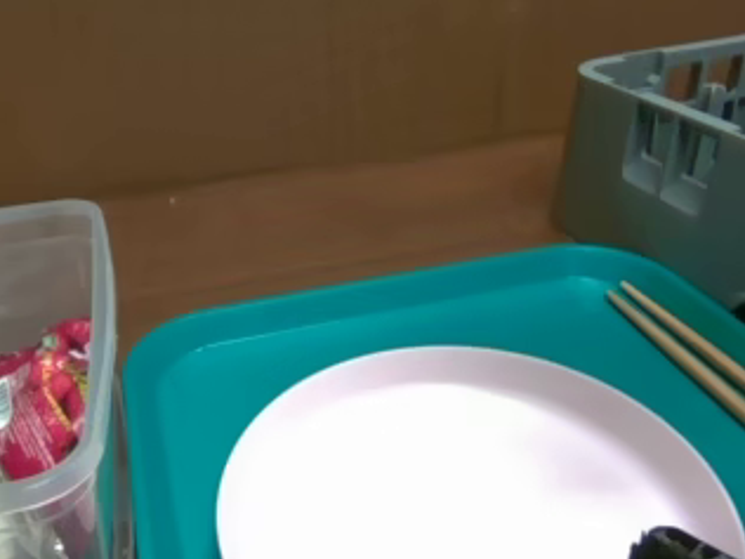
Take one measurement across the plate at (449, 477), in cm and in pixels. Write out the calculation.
Real size ≈ 18.3 cm
Opposite edges: (218, 529), (741, 525)
Apparent size = sqrt((741 - 218)^2 + (529 - 525)^2) = 523 px
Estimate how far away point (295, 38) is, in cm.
57.5
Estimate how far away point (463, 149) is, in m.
0.64
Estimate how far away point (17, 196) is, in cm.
60.2
